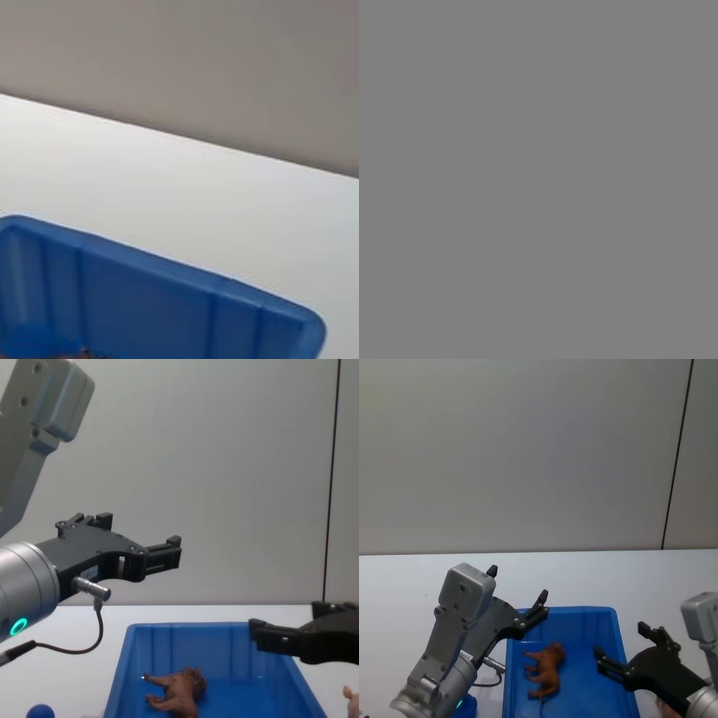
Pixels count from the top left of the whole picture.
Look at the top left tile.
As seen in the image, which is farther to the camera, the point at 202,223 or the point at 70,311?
the point at 202,223

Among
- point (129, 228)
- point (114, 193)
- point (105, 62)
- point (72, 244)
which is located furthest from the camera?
point (105, 62)

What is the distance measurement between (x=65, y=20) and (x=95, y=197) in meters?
0.201

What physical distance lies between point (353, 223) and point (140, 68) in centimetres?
24.1

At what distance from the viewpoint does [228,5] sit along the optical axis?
1.743 feet

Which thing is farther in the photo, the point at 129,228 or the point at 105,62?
the point at 105,62

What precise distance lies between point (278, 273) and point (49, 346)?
158mm

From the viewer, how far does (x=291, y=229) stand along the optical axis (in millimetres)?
465

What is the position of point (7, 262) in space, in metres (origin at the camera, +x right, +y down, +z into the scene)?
(-0.093, 0.045, 0.336)

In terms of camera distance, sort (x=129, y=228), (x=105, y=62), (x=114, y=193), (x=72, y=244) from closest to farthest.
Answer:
(x=72, y=244) → (x=129, y=228) → (x=114, y=193) → (x=105, y=62)

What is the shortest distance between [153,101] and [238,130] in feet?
0.281

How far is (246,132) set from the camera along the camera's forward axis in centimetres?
57.6

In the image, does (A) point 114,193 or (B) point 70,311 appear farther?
(A) point 114,193

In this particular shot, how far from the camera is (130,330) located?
1.074 ft

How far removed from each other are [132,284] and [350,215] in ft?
0.748

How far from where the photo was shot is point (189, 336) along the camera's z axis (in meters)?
0.311

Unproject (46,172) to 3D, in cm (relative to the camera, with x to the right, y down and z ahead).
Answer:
(-11.0, -0.5, 52.3)

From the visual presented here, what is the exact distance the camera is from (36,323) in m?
0.355

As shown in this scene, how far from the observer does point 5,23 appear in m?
0.636

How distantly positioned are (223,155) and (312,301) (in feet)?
0.643

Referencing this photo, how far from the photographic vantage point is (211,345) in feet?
1.006

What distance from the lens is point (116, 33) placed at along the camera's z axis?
0.587 meters

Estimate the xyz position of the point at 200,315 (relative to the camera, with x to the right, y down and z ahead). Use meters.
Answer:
(0.010, 0.065, 0.303)
